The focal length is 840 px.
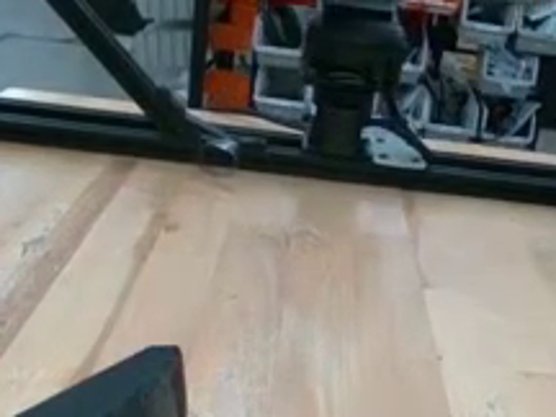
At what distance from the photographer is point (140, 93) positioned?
75.1 cm

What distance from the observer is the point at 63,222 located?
61.2 centimetres

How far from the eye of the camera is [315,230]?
64.6cm

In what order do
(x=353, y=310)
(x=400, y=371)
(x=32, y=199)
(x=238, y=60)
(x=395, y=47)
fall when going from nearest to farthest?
(x=400, y=371)
(x=353, y=310)
(x=32, y=199)
(x=395, y=47)
(x=238, y=60)

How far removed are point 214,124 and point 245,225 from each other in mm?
182

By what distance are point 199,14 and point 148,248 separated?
7.115 feet

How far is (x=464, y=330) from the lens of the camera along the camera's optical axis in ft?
1.68

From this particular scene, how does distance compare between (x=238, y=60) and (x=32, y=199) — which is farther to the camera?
(x=238, y=60)

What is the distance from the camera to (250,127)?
2.629 ft

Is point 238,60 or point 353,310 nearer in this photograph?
point 353,310

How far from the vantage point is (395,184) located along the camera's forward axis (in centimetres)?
76.0

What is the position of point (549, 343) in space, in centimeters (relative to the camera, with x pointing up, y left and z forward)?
(-8.5, -17.1, 50.7)

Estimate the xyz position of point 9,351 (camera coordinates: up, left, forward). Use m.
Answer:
(-0.075, 0.139, 0.449)

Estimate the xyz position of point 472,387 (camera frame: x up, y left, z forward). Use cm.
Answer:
(-9.9, -10.9, 45.1)

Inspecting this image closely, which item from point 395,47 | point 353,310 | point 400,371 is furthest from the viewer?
point 395,47

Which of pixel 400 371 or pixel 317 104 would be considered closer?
pixel 400 371

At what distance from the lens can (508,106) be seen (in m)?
2.39

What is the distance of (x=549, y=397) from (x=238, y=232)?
0.27 metres

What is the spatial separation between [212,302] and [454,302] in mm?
160

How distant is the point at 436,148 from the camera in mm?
836

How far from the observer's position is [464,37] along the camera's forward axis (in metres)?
2.30

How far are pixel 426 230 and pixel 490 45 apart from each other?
1.75m

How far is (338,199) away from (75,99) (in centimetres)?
30.3
